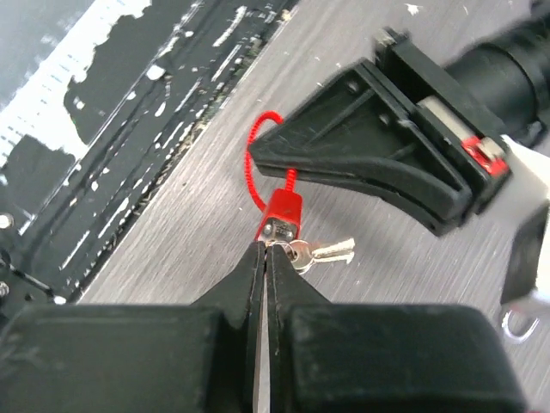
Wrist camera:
Input: How far are the surface at (465, 213) and the surface at (33, 138) from each other?
Output: My estimate is 32.3 cm.
Input: How far are the surface at (388, 281) and the surface at (457, 62) from each other?
Output: My estimate is 23.8 cm.
Input: How far are the surface at (479, 113) and the surface at (450, 52) from each other?
Output: My estimate is 28.6 cm.
Input: How much more distant from the viewpoint is the surface at (33, 138) than the surface at (457, 62)?
Output: Approximately 10.8 cm.
Input: Along the viewing direction, how far away is the surface at (388, 281)?
Output: The depth is 35.4 cm.
